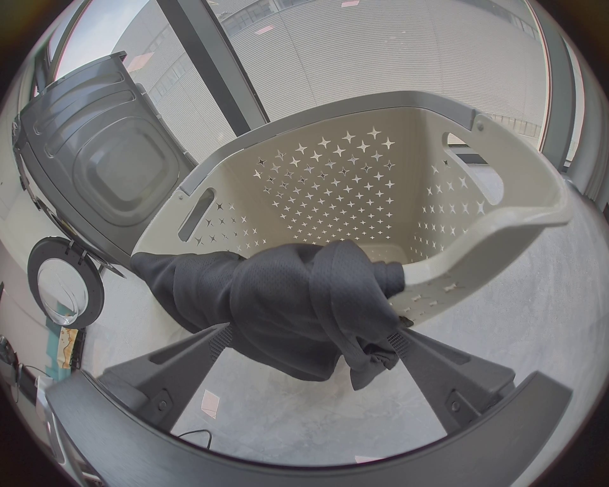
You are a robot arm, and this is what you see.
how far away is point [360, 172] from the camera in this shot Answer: The depth is 10.9in.
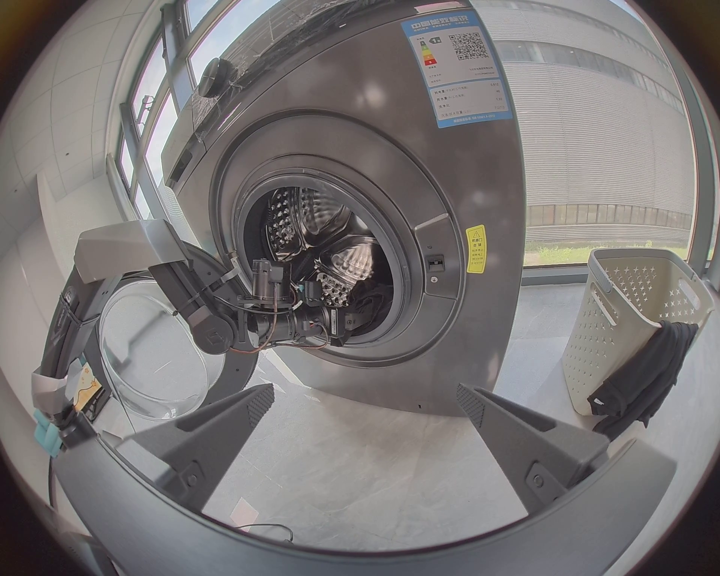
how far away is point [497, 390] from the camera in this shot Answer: The depth is 17.6in.
